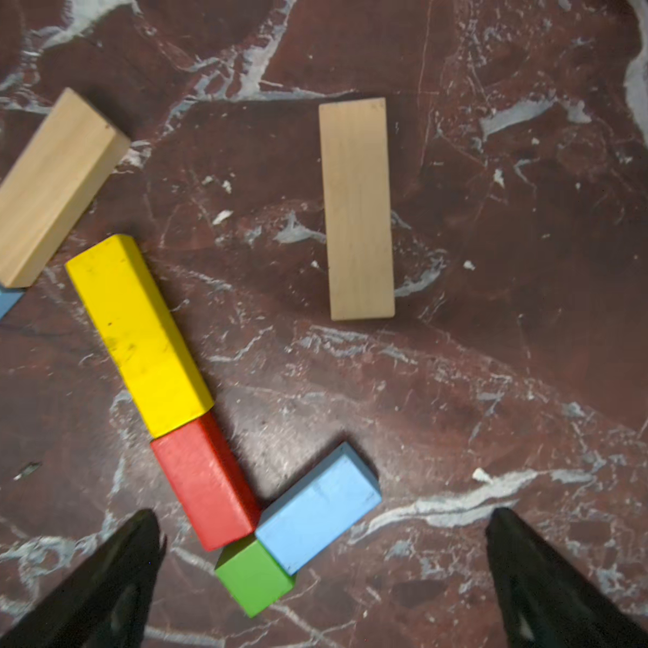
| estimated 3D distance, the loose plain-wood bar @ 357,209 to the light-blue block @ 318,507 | 0.14 m. |
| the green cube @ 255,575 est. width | 0.04 m. |
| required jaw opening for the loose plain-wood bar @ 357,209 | 0.03 m. |
